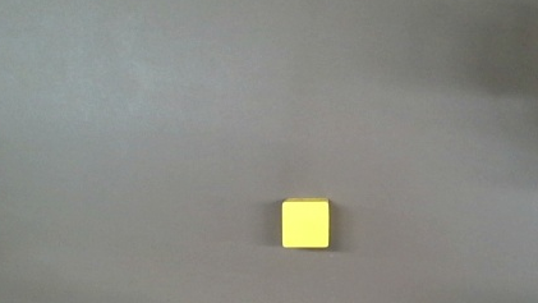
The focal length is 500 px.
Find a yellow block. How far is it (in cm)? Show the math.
Pixel: (306, 215)
Edge pixels: (306, 198), (306, 247)
Size in pixels = 247 - 198 = 49 px
True size: about 5.2 cm
Depth = focal length * true size / size in pixels = 500 * 5.2 / 49 = 53.1 cm
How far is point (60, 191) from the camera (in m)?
0.598
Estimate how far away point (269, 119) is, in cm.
57.0
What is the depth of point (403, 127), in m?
0.561
